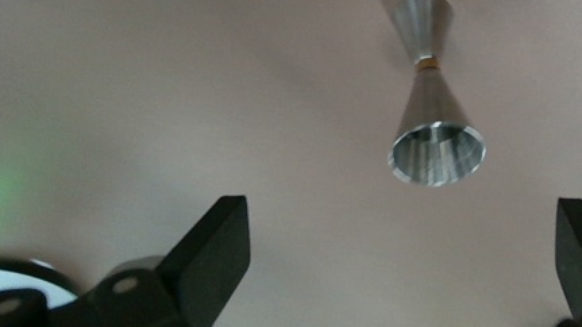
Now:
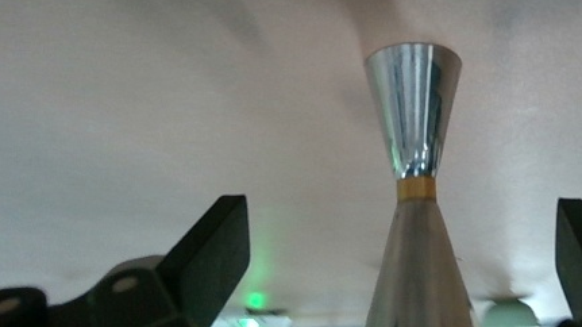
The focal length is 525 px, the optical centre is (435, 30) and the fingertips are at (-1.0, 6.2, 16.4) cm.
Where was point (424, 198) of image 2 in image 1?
[426, 68]
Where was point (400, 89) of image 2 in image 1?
[410, 18]
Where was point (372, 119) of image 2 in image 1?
[406, 61]
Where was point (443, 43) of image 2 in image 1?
out of view
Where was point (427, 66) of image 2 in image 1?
[425, 2]
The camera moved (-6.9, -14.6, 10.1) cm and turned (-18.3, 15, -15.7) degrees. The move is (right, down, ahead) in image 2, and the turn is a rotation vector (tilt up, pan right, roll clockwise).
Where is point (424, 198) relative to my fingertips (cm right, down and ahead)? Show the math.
Same point in image 1: (426, 68)
Lens distortion: small
With the camera's turn undone = (426, 68) rotated by (18.3, -15, 15.7) degrees = (296, -128)
Disparity in y = -128 - 198 = -326 px
Pixels from centre = -128 - 30 = -158 px
Depth = (focal length · move down - pixels from centre · move ahead) / disparity = (525 · (-14.6) - (-158) · 10.1) / (-326) = (-7665 - (-1595.8)) / (-326) = -6069.2 / (-326) = 18.6 cm
Right of the camera = (x - centre x) · depth / focal length = (424 - 435) · 18.6 / 525 = -0.4 cm
Down from the camera = (y - centre y) · depth / focal length = (198 - 30) · 18.6 / 525 = 6.0 cm
Offset = (right, down, depth) - fingertips = (-0.4, 6.0, 18.6) - (-1.0, 6.2, 16.4) = (0.6, -0.2, 2.2) cm
If I closed now, would that point be between the fingertips? no
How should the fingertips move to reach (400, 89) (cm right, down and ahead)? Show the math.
Same point in image 1: (410, 18)
Lens distortion: small
With the camera's turn undone = (410, 18) rotated by (18.3, -15, 15.7) degrees = (291, -189)
Disparity in y = -189 - 89 = -278 px
Pixels from centre = -189 - 30 = -219 px
Depth = (focal length · move down - pixels from centre · move ahead) / disparity = (525 · (-14.6) - (-219) · 10.1) / (-278) = (-7665 - (-2211.9)) / (-278) = -5453.1 / (-278) = 19.6 cm
Right of the camera = (x - centre x) · depth / focal length = (400 - 435) · 19.6 / 525 = -1.3 cm
Down from the camera = (y - centre y) · depth / focal length = (89 - 30) · 19.6 / 525 = 2.2 cm
Offset = (right, down, depth) - fingertips = (-1.3, 2.2, 19.6) - (-1.0, 6.2, 16.4) = (-0.3, -4.0, 3.2) cm
If I closed now, would that point be between the fingertips? no
